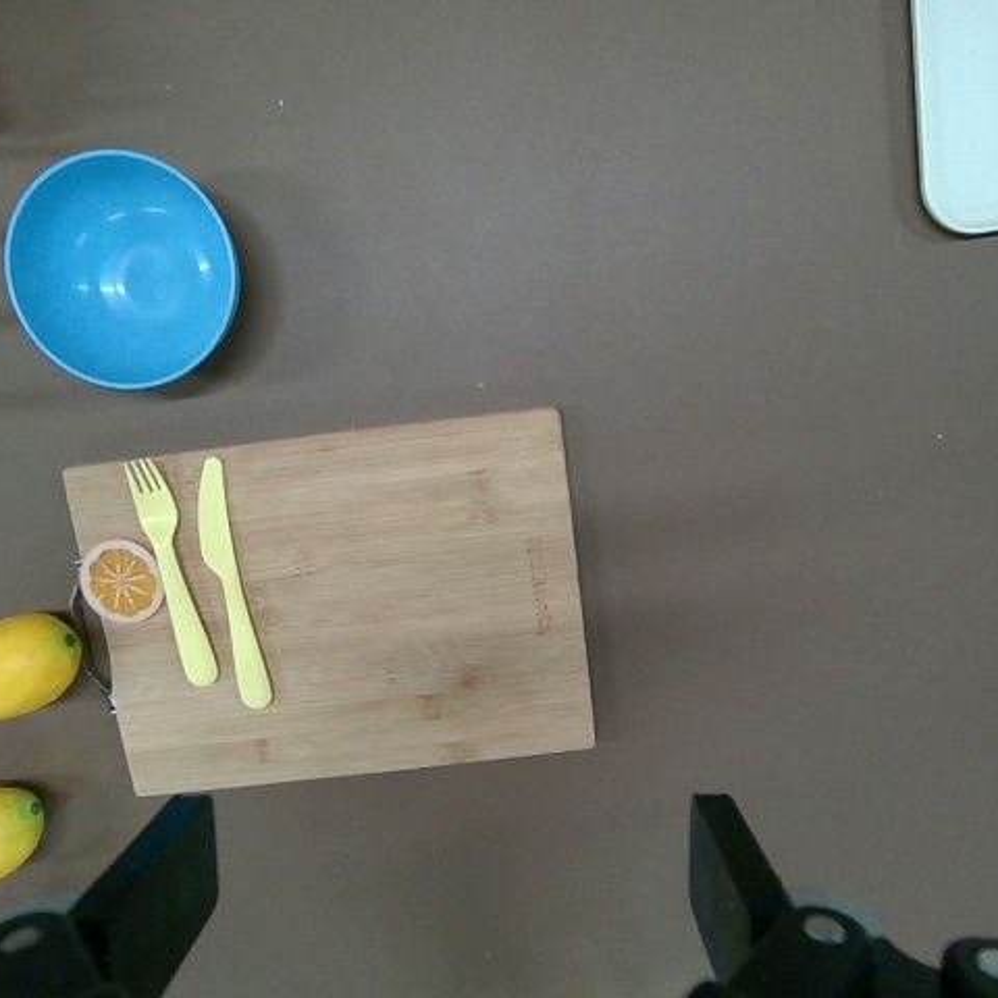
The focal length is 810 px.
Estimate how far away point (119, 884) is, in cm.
11.7
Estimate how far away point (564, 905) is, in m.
0.597
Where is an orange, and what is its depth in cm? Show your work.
Position in the image: (117, 572)
Endpoints: (106, 540), (133, 621)
Size in pixels = √((133 - 106)² + (621 - 540)²) = 85 px
Physical size ≈ 5.7 cm
Depth = focal length · physical size / size in pixels = 810 · 5.7 / 85 = 54.3 cm
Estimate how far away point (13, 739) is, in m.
0.577
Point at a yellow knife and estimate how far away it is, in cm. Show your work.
Position in the image: (215, 520)
Endpoints: (203, 470), (256, 707)
Size in pixels = √((256 - 203)² + (707 - 470)²) = 243 px
Physical size ≈ 16.7 cm
Depth = focal length · physical size / size in pixels = 810 · 16.7 / 243 = 55.7 cm
